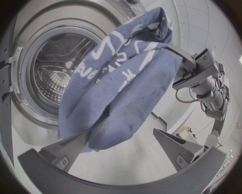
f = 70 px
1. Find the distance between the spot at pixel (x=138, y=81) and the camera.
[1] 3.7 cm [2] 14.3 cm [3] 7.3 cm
3
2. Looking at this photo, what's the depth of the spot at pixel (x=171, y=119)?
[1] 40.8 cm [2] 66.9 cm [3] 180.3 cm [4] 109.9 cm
3
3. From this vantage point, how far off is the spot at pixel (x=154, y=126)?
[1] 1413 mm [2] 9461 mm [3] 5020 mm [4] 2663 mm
1
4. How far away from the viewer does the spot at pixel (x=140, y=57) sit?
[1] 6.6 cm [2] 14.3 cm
1
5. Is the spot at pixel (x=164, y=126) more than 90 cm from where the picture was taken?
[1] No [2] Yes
2
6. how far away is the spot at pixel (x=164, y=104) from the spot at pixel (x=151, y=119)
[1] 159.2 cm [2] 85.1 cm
2
